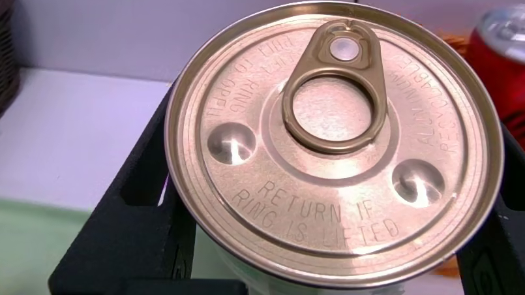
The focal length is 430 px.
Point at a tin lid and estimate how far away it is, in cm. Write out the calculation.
Location: (335, 132)
Endpoints: (165, 144), (502, 144)
Apparent span = 502 - 165 = 337 px
Actual span ≈ 7.0 cm
Depth = focal length * actual span / apparent span = 430 * 7.0 / 337 = 8.9 cm
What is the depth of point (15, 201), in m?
0.320
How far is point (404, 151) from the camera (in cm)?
8.7
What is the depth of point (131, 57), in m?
0.425
